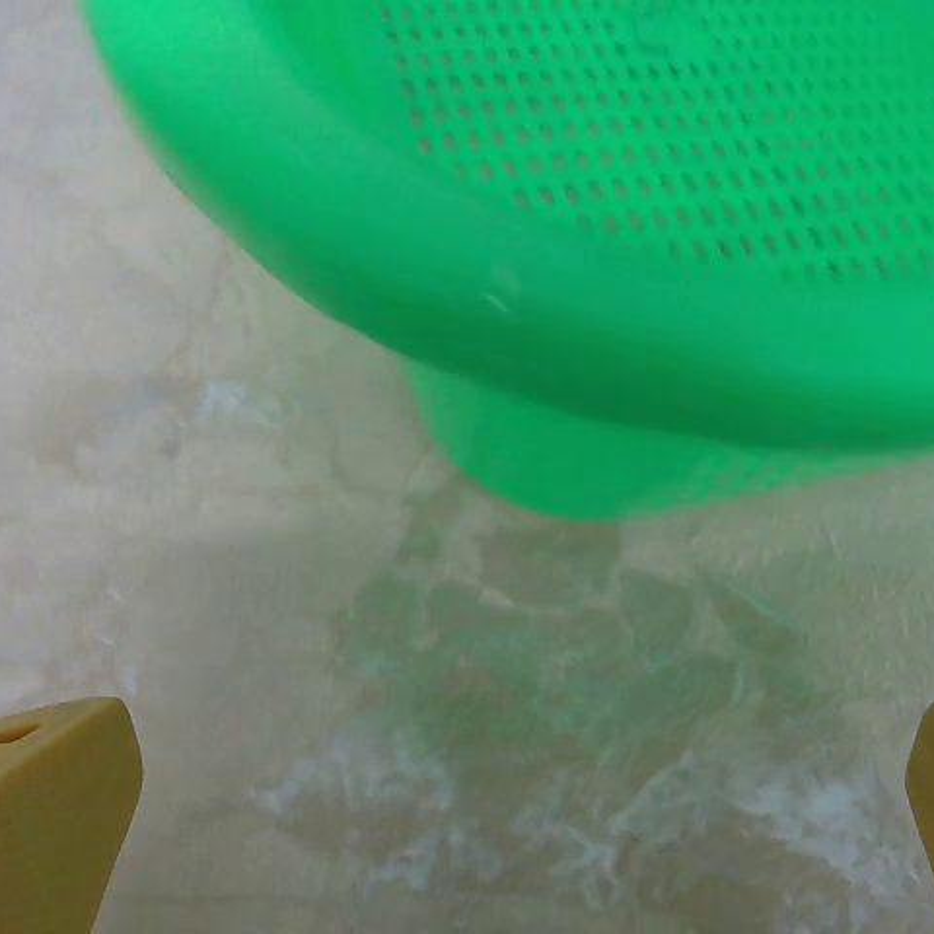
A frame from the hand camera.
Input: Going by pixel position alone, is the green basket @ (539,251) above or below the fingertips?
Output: above
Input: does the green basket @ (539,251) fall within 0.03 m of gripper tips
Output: no
